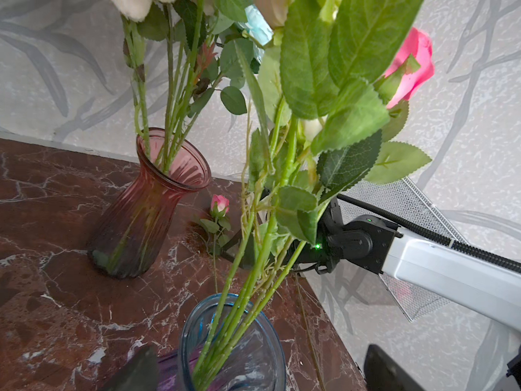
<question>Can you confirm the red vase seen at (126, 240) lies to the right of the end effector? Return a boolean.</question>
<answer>False</answer>
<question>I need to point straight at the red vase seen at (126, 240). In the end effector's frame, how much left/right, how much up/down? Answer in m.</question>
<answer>left: 0.195, then down: 0.100</answer>
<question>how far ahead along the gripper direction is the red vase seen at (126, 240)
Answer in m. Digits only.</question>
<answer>0.245</answer>
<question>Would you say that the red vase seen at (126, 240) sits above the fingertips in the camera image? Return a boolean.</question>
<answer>True</answer>
